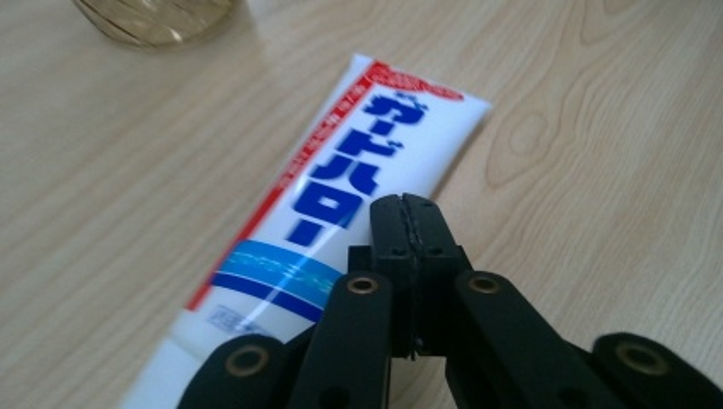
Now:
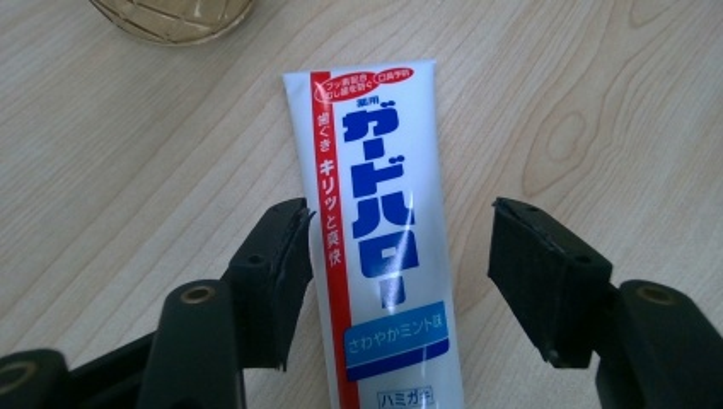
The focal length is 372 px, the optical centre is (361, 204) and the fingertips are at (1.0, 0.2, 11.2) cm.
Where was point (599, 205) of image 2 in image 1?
[567, 196]
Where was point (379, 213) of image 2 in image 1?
[345, 171]
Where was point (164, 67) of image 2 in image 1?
[139, 67]
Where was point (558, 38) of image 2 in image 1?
[515, 50]
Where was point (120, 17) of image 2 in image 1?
[102, 17]
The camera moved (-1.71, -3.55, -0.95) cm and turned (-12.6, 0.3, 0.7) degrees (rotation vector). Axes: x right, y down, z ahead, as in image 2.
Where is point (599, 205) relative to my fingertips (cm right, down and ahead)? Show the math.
Match in image 1: (567, 196)
Lens distortion: small
Without the rotation = (567, 196) rotated by (12.6, -0.3, -0.7) degrees = (570, 110)
Shift in y = 110 - 205 = -95 px
Pixels from centre = 110 - 204 = -94 px
Depth = (focal length * move down - pixels from centre * move ahead) / shift = (372 * (-3.55) - (-94) * (-0.95)) / (-95) = (-1320.6 - 89.3) / (-95) = -1409.9 / (-95) = 14.8 cm
Right of the camera = (x - centre x) * depth / focal length = (599 - 361) * 14.8 / 372 = 9.5 cm
Down from the camera = (y - centre y) * depth / focal length = (205 - 204) * 14.8 / 372 = 0.0 cm
Offset = (right, down, depth) - fingertips = (9.5, 0.0, 14.8) - (1.0, 0.2, 11.2) = (8.5, -0.2, 3.6) cm
Between the fingers? no
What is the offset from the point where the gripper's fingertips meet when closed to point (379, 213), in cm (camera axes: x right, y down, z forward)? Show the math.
Match in image 1: (345, 171)
Lens distortion: small
Without the rotation = (345, 171) rotated by (12.6, -0.3, -0.7) degrees = (341, 86)
Shift in y = 86 - 213 = -127 px
Pixels from centre = 86 - 204 = -118 px
Depth = (focal length * move down - pixels from centre * move ahead) / shift = (372 * (-3.55) - (-118) * (-0.95)) / (-127) = (-1320.6 - 112.1) / (-127) = -1432.7 / (-127) = 11.3 cm
Right of the camera = (x - centre x) * depth / focal length = (379 - 361) * 11.3 / 372 = 0.5 cm
Down from the camera = (y - centre y) * depth / focal length = (213 - 204) * 11.3 / 372 = 0.3 cm
Offset = (right, down, depth) - fingertips = (0.5, 0.3, 11.3) - (1.0, 0.2, 11.2) = (-0.5, 0.1, 0.1) cm
Between the fingers? yes
